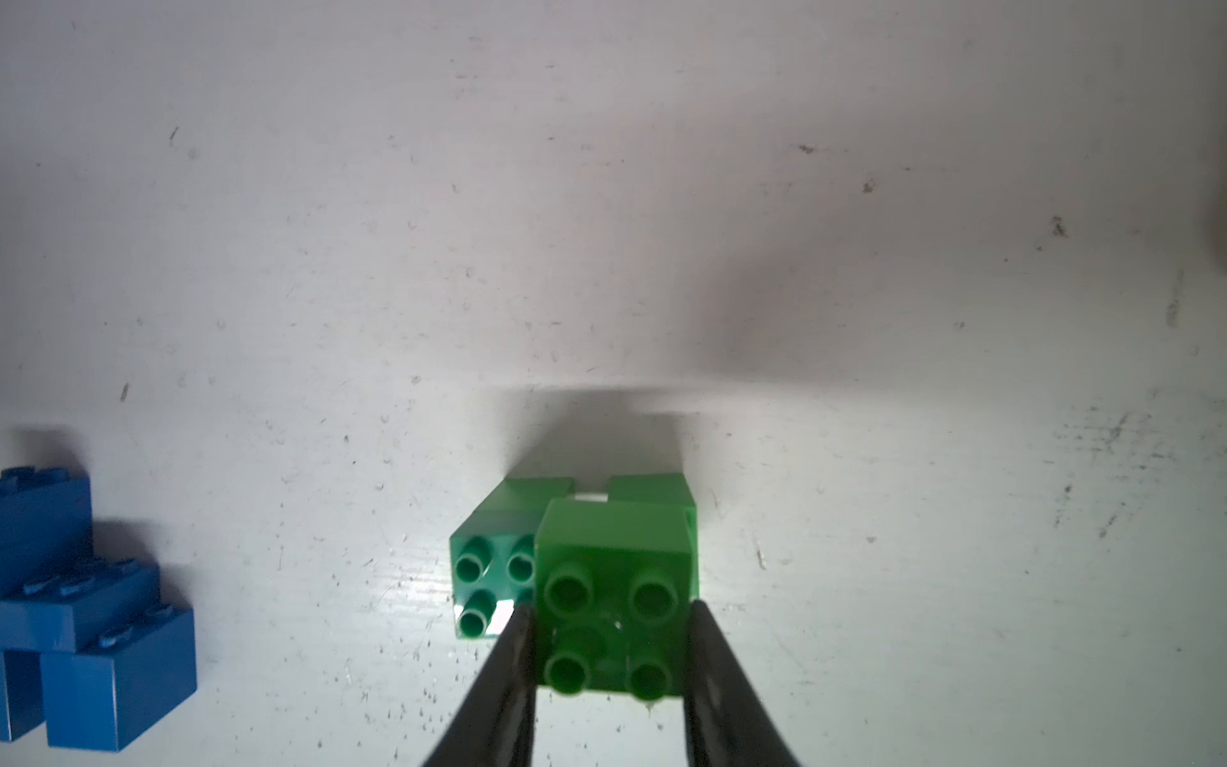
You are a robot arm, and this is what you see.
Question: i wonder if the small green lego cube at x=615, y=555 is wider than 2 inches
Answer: No.

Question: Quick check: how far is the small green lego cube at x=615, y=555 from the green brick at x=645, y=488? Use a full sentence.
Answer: The 3D distance between the small green lego cube at x=615, y=555 and the green brick at x=645, y=488 comes to 3.6 inches.

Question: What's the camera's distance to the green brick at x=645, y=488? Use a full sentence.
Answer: The camera sees the green brick at x=645, y=488 at a depth of 6.8 inches.

